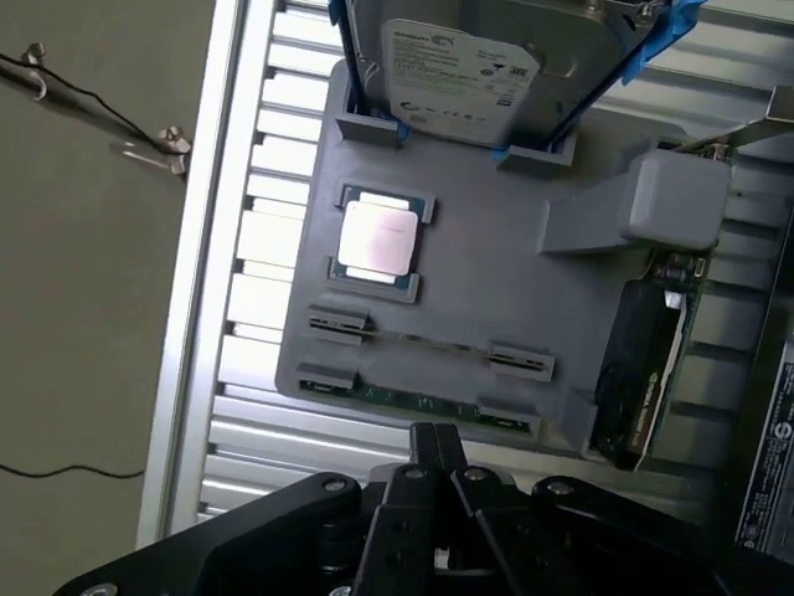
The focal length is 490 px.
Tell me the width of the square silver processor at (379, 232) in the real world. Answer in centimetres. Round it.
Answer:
4 cm.
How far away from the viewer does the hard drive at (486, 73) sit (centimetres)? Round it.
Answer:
20 cm.
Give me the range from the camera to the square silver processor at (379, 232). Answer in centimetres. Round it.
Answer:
28 cm.
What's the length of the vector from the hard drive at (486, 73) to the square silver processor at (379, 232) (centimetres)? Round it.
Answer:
11 cm.
